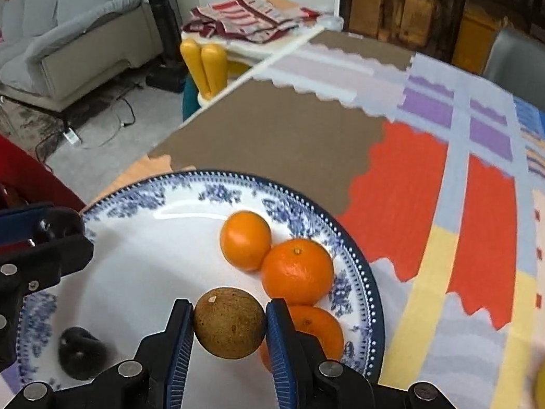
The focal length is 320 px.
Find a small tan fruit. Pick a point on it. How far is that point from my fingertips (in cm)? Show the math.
Where the fingertips would meet: at (232, 311), depth ~ 12.9 cm
Small tan fruit: at (228, 323), depth ~ 10.6 cm
Ahead = object depth - fingertip depth = 10.6 - 12.9 = -2.3 cm
Right of the fingertips ~ -0.1 cm
Down from the fingertips ~ -0.2 cm
Straight-line distance = sqrt(ahead**2 + right**2 + down**2) = sqrt((-2.3)**2 + (-0.1)**2 + (-0.2)**2) = 2.3 cm
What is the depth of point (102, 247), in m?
0.206
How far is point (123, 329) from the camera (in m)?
0.173
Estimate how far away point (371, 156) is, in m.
0.255
